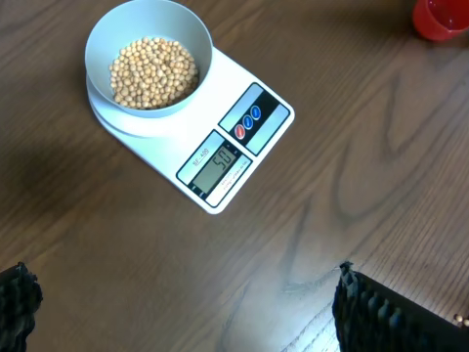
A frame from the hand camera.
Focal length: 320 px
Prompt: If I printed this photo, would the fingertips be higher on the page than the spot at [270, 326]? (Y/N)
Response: Y.

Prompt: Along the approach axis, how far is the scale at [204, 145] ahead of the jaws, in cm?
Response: 25.1 cm.

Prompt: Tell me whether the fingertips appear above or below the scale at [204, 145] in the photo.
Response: Below.

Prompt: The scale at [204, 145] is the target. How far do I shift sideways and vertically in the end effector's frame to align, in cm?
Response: Right by 1.8 cm, then down by 4.9 cm.

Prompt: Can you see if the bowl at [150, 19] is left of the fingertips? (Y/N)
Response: Y.

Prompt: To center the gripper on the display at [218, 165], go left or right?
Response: Right.

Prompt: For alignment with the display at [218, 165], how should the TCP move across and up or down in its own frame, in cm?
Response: Right by 3.2 cm, then down by 6.8 cm.

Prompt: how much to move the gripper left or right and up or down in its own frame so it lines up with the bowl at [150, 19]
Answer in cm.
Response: Left by 3.8 cm, then up by 7.4 cm.

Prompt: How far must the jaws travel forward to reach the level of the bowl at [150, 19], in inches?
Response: 11.5 in.

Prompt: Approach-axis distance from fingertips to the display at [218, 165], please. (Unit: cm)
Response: 24.0 cm.

